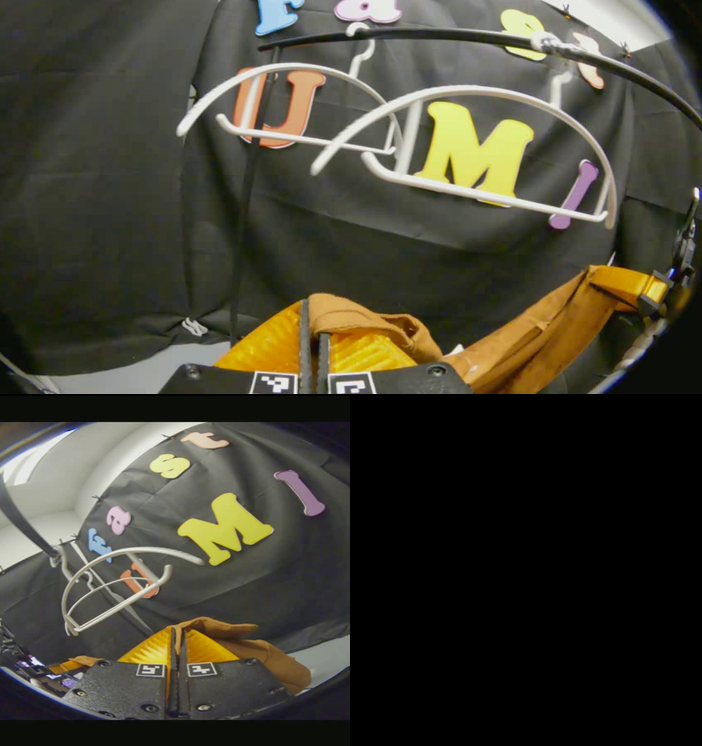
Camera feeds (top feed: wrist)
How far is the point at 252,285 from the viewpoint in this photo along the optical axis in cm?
83.0

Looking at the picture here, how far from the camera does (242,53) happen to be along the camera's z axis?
2.443 ft

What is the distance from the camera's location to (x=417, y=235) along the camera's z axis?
0.706 metres

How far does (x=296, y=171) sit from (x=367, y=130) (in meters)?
0.242

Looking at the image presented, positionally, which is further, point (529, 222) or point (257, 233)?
point (257, 233)

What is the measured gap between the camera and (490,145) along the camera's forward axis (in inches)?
26.79

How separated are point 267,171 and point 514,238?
77.3 cm

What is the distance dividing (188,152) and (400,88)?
732mm

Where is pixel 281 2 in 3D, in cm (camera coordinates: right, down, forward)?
(-22.4, -79.5, 68.4)

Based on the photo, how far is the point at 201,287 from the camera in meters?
0.901

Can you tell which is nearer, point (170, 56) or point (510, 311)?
point (170, 56)

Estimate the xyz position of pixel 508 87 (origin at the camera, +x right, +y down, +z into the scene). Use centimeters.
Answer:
(48.7, -36.3, 63.6)

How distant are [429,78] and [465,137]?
22.2cm

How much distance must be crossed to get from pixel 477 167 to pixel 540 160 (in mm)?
222

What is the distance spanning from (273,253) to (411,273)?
428mm

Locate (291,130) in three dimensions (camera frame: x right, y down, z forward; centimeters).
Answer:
(-17.8, -23.1, 76.0)

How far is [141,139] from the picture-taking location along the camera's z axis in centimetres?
59.1

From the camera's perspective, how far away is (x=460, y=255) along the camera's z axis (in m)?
0.695

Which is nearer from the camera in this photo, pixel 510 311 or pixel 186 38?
pixel 186 38

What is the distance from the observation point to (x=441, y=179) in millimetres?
726

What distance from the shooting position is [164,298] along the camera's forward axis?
773 millimetres
